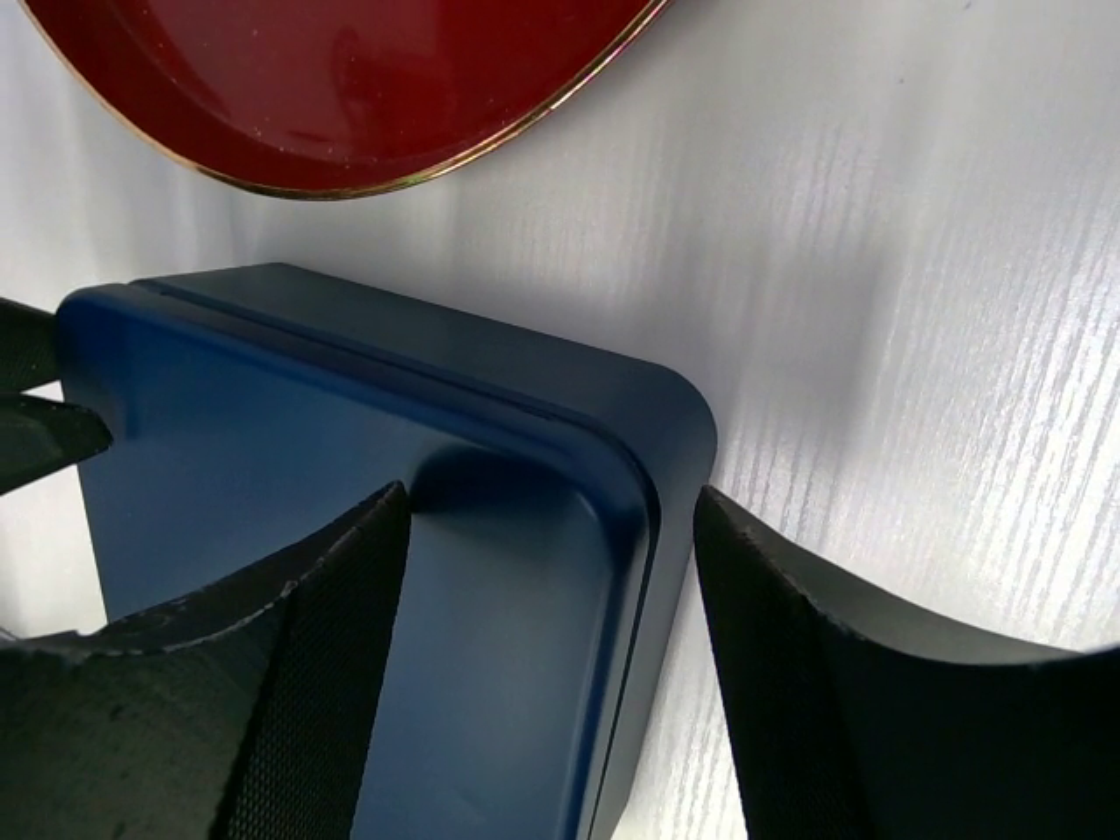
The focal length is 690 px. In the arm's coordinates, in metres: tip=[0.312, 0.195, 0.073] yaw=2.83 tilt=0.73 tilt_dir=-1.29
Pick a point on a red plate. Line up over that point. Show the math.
Red plate: pixel (286, 97)
Spot straight below the gripper: (549, 501)
Offset right in the image: about -0.119 m
Offset up in the image: about 0.096 m
Image right, in the arm's axes = (cos(yaw), sin(yaw)) = (cos(2.83), sin(2.83)) = (-0.952, 0.307)
Image up, in the arm's axes = (-sin(yaw), cos(yaw)) = (-0.307, -0.952)
Move = offset right * image right + offset up * image up = -0.119 * (-0.952, 0.307) + 0.096 * (-0.307, -0.952) = (0.084, -0.128) m
Goal = tip + move = (0.312, 0.195) + (0.084, -0.128) = (0.396, 0.067) m
Distance to move = sqrt(0.084^2 + (-0.128)^2) = 0.153 m
Lined up before moving (within 0.02 m)? 0.153 >= 0.02, so no
